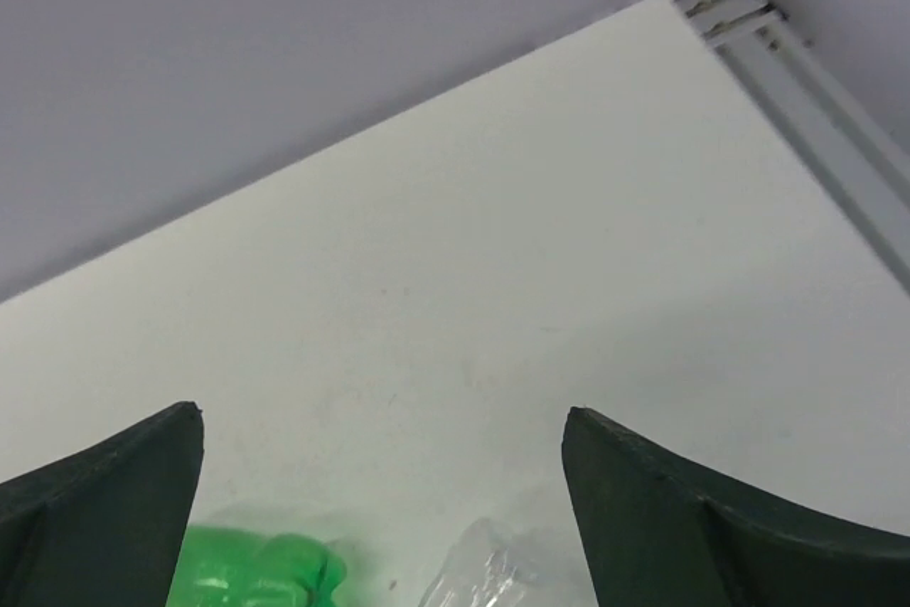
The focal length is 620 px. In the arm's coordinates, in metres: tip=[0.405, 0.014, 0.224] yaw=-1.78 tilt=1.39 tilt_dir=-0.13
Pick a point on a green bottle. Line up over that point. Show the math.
Green bottle: pixel (253, 582)
Where the gripper would land: (535, 555)
Error right in the picture ≈ -0.142 m
Error up in the picture ≈ -0.012 m
Picture right, in the arm's axes = (cos(yaw), sin(yaw)) = (cos(-1.78), sin(-1.78)) = (-0.208, -0.978)
Picture up, in the arm's axes = (-sin(yaw), cos(yaw)) = (0.978, -0.208)
Move = error right × picture right + error up × picture up = -0.142 × (-0.208, -0.978) + (-0.012) × (0.978, -0.208) = (0.018, 0.141) m
Goal = tip + move = (0.405, 0.014) + (0.018, 0.141) = (0.423, 0.155) m
Length of the move = √(0.018² + 0.141²) = 0.142 m
Lined up already (within 0.02 m)? 0.142 ≥ 0.02, so no
